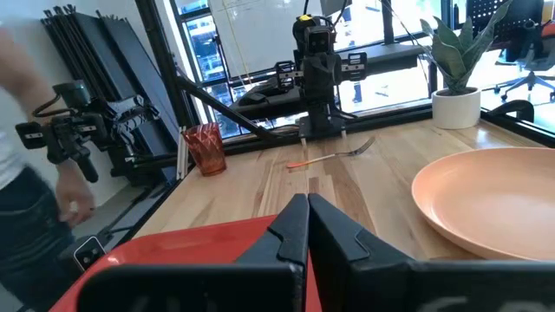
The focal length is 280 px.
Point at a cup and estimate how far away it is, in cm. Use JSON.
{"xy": [203, 138], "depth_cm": 66.6}
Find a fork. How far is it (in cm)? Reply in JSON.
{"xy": [293, 165], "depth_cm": 64.0}
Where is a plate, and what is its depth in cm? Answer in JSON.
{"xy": [484, 190], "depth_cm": 40.2}
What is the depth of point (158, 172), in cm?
85.8
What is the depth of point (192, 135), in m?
0.664
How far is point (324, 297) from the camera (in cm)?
7.9
